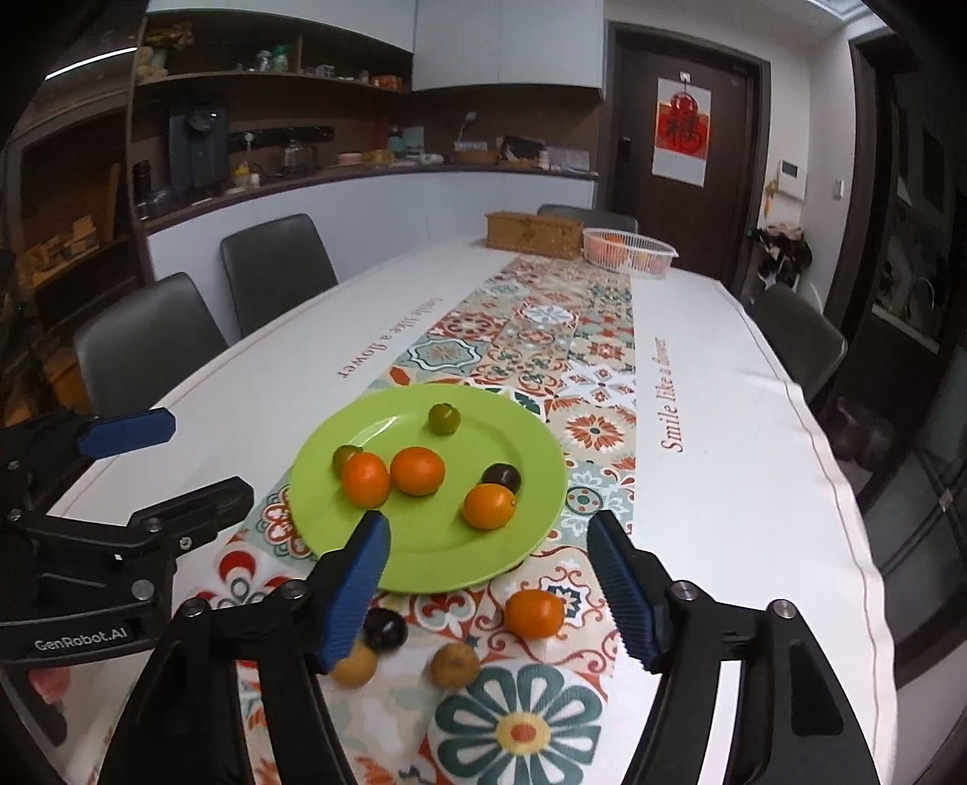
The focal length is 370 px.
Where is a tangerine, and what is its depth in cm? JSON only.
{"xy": [364, 475], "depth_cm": 25.1}
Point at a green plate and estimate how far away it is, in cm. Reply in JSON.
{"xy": [434, 552], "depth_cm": 23.9}
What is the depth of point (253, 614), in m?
0.062
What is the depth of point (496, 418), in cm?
34.3
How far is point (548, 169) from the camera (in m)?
1.618
